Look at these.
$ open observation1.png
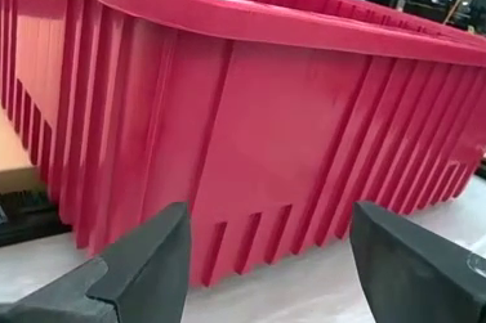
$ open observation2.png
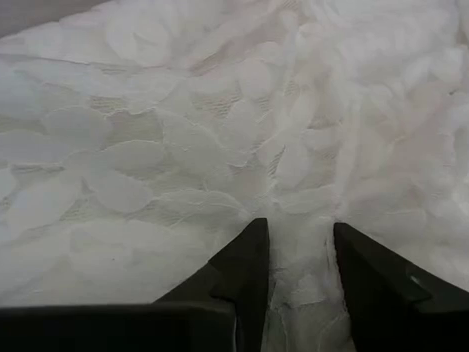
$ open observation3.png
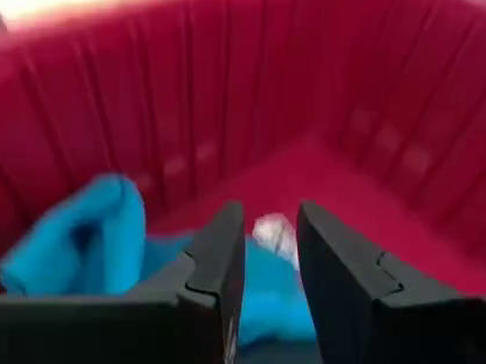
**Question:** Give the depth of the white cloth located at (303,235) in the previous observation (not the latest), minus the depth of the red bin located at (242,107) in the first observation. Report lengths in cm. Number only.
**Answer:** -12.5

